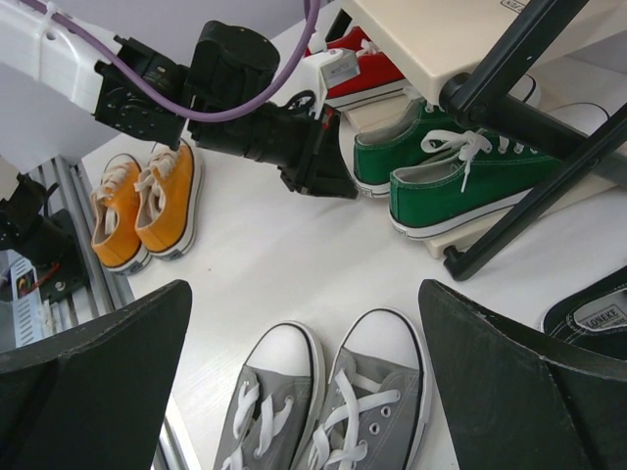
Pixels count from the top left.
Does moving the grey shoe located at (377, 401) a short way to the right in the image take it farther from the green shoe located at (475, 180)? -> no
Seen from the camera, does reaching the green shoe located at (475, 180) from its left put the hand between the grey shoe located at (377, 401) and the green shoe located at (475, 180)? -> yes
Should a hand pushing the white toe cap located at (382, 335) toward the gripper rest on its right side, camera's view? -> yes
